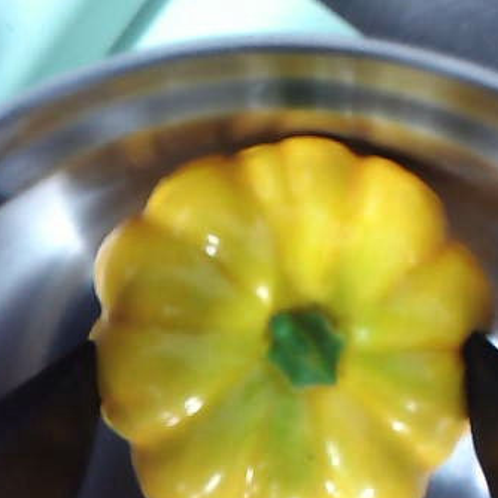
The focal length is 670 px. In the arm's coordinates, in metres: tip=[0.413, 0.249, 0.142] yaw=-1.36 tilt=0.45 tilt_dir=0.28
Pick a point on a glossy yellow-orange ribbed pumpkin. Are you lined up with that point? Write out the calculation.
Glossy yellow-orange ribbed pumpkin: pixel (290, 440)
Spot straight below the gripper: (285, 362)
Offset right in the picture ≈ 0.000 m
Offset up in the picture ≈ -0.012 m
Picture right, in the arm's axes = (cos(yaw), sin(yaw)) = (cos(-1.36), sin(-1.36)) = (0.209, -0.978)
Picture up, in the arm's axes = (-sin(yaw), cos(yaw)) = (0.978, 0.209)
Move = offset right × picture right + offset up × picture up = 0.000 × (0.209, -0.978) + (-0.012) × (0.978, 0.209) = (-0.012, -0.003) m
Goal = tip + move = (0.413, 0.249) + (-0.012, -0.003) = (0.401, 0.246) m
Distance to move = √((-0.012)² + (-0.003)²) = 0.012 m
Lined up (within 0.02 m)? 0.012 < 0.02, so yes
